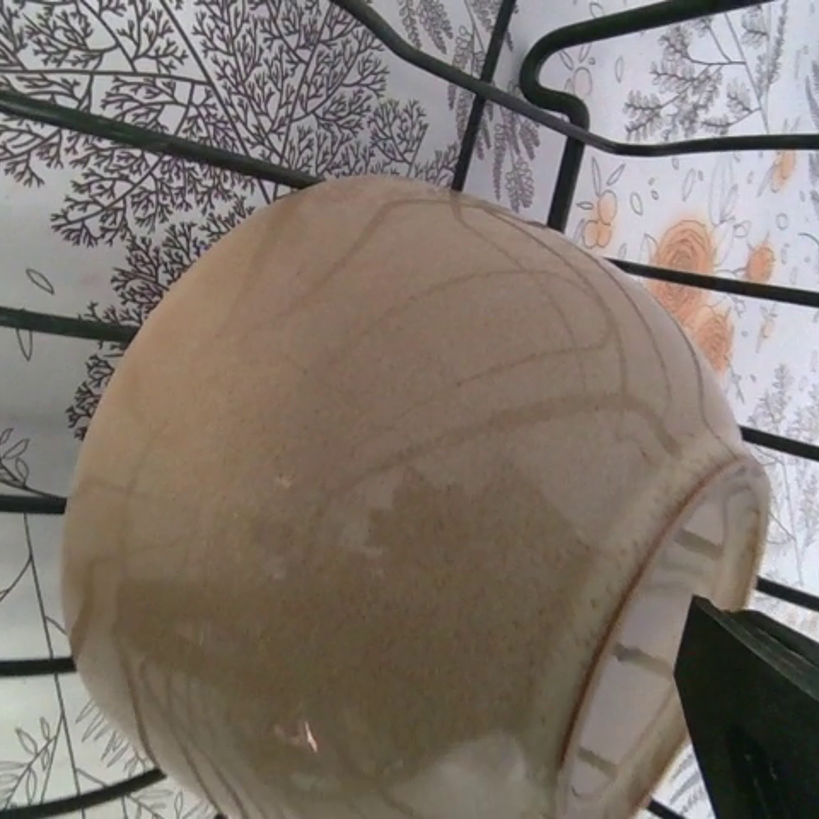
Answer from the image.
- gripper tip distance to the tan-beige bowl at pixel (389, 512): 2.8 cm
